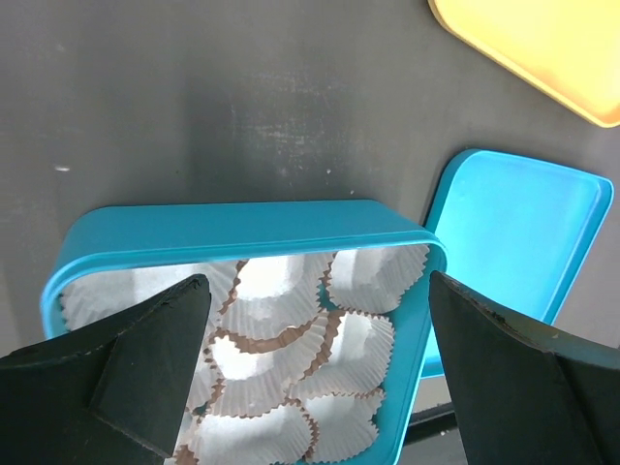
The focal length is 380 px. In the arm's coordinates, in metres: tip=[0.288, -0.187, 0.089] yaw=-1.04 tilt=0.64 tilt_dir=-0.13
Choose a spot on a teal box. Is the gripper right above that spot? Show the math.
Teal box: pixel (242, 223)
Where the gripper would land: (264, 224)
Offset right in the picture ≈ -0.018 m
Offset up in the picture ≈ 0.013 m
Picture right, in the arm's axes = (cos(yaw), sin(yaw)) = (cos(-1.04), sin(-1.04)) = (0.506, -0.862)
Picture up, in the arm's axes = (-sin(yaw), cos(yaw)) = (0.862, 0.506)
Move = offset right * picture right + offset up * picture up = -0.018 * (0.506, -0.862) + 0.013 * (0.862, 0.506) = (0.002, 0.022) m
Target = tip + move = (0.288, -0.187) + (0.002, 0.022) = (0.290, -0.165) m
Length of the move = sqrt(0.002^2 + 0.022^2) = 0.022 m
Lined up (within 0.02 m)? 0.022 >= 0.02, so no
